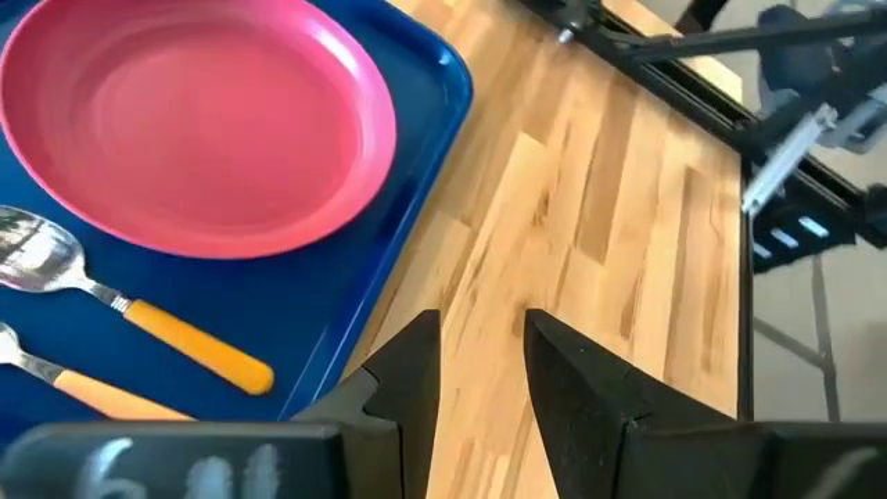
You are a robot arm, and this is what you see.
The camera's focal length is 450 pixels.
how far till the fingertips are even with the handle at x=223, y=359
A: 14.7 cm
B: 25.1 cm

A: 14.7 cm

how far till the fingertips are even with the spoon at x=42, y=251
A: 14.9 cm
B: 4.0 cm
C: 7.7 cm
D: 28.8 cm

A: 14.9 cm

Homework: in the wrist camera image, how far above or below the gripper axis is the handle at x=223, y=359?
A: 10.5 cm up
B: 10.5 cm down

B: 10.5 cm down

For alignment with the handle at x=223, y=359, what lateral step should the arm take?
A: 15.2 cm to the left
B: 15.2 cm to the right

A: 15.2 cm to the left

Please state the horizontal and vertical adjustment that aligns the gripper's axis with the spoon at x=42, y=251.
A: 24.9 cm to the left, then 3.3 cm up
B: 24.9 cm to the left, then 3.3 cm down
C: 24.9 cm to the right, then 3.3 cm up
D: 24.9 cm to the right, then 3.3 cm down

B: 24.9 cm to the left, then 3.3 cm down

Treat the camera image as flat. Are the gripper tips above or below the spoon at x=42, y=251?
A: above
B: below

B: below

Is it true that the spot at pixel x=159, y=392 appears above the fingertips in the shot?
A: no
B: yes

A: no

